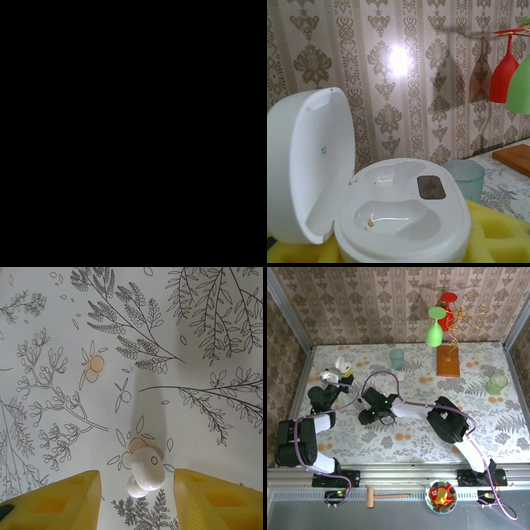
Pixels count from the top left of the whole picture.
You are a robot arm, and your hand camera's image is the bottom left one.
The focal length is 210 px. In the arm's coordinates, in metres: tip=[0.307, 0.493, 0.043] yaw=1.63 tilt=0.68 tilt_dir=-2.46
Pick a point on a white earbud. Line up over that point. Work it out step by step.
White earbud: pixel (147, 467)
Where the gripper would land: (154, 469)
Offset right in the image ≈ -0.004 m
Offset up in the image ≈ 0.000 m
Image right, in the arm's axes = (cos(yaw), sin(yaw)) = (cos(1.63), sin(1.63)) = (-0.059, 0.998)
Image up, in the arm's axes = (-sin(yaw), cos(yaw)) = (-0.998, -0.059)
Move = offset right · image right + offset up · image up = -0.004 · (-0.059, 0.998) + 0.000 · (-0.998, -0.059) = (0.000, -0.004) m
Target = tip + move = (0.307, 0.493) + (0.000, -0.004) = (0.307, 0.489) m
Distance to move = √(0.000² + (-0.004)²) = 0.004 m
Lined up to begin with (within 0.02 m)? 0.004 < 0.02, so yes
